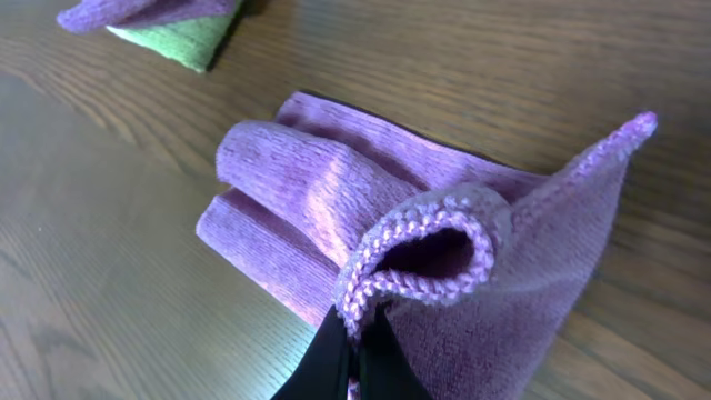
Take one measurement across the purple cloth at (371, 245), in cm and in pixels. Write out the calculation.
Real size ≈ 22.4 cm
Opposite edges: (202, 236), (596, 259)
Size in pixels = √((596 - 202)² + (259 - 236)²) = 395 px
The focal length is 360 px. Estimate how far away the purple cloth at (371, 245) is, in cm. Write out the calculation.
Distance from the camera = focal length × real size / size in pixels = 360 × 22.4 / 395 = 20.4 cm
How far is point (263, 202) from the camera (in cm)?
23.1
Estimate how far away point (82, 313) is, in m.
0.330
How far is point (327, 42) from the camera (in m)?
0.254
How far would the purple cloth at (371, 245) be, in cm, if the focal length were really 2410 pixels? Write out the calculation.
Distance from the camera = focal length × real size / size in pixels = 2410 × 22.4 / 395 = 136.7 cm
